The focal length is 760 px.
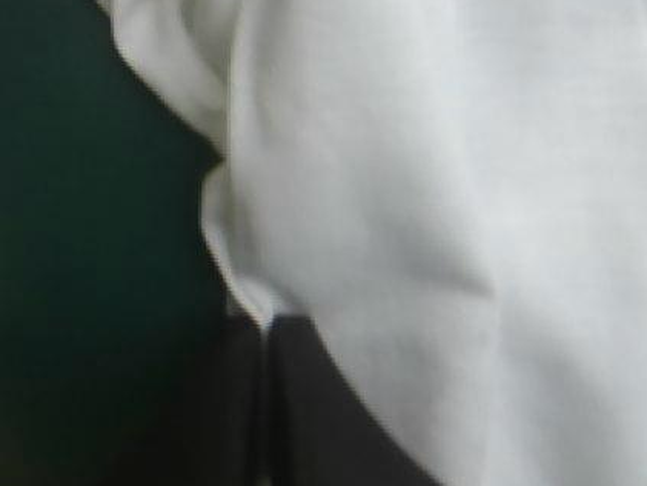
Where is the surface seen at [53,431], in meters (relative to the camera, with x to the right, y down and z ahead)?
(-0.042, 0.029, 0.120)

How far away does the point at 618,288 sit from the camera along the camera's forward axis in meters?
0.131

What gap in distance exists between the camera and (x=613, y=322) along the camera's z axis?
0.131 meters

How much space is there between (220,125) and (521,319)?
0.057 meters

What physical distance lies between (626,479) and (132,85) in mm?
101

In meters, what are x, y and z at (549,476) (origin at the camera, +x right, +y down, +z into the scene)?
(0.036, 0.037, 0.132)

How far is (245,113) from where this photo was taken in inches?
4.39

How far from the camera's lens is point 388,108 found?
11.4 centimetres

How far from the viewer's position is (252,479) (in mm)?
100

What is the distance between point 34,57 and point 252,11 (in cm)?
3.4

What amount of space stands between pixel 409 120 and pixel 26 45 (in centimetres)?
5.9

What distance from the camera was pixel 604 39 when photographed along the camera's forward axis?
12.8cm

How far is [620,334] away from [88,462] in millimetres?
88

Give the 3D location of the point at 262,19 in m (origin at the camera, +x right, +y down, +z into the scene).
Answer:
(-0.009, -0.033, 0.110)

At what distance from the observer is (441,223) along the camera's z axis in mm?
117

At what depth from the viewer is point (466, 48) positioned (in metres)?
0.123

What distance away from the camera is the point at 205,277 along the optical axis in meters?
0.120
